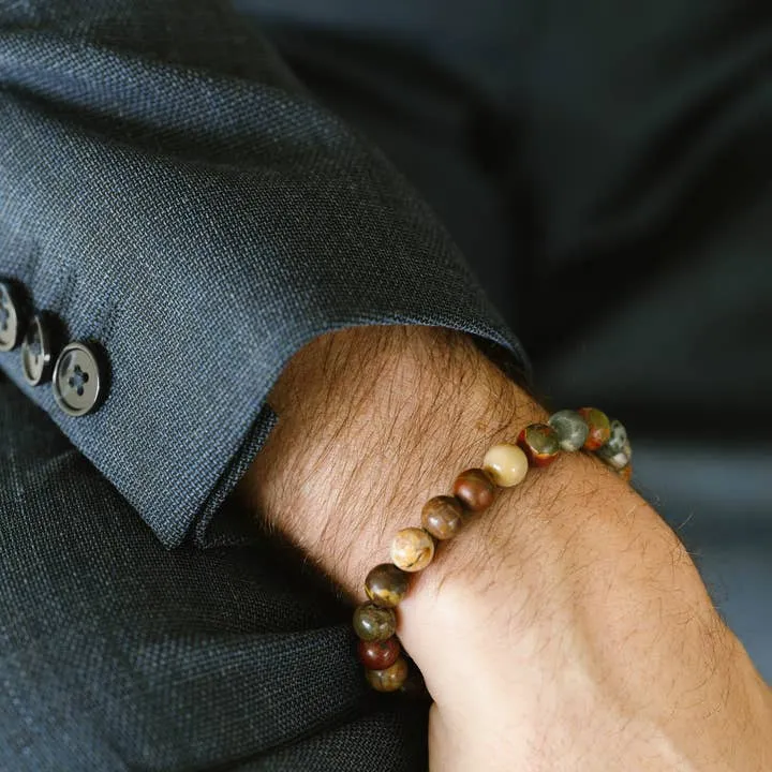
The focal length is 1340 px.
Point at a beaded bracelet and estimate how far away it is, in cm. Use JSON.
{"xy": [455, 517], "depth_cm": 24.5}
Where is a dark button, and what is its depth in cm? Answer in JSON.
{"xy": [78, 380], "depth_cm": 25.4}
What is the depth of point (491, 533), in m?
0.251
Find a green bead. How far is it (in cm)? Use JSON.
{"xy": [617, 447], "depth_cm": 27.4}
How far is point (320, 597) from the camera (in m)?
0.265
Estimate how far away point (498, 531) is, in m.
0.252
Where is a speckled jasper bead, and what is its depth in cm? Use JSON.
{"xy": [412, 549], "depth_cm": 24.4}
